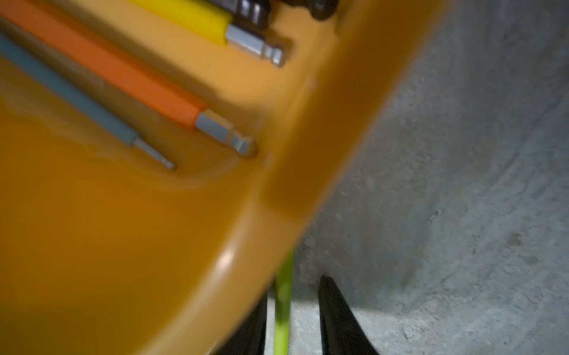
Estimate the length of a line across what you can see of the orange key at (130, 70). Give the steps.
Real size ≈ 1.1 cm
Endpoints: (119, 88), (137, 60)
Size in pixels = √((137 - 119)² + (88 - 60)²) = 33 px
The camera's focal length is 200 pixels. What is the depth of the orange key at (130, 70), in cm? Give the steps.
Depth = focal length × real size / size in pixels = 200 × 1.1 / 33 = 6.7 cm
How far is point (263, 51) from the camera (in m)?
0.067
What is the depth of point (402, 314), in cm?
9.8
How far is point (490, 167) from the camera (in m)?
0.080
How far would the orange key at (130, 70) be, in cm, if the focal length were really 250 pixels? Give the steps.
Depth = focal length × real size / size in pixels = 250 × 1.1 / 33 = 8.3 cm
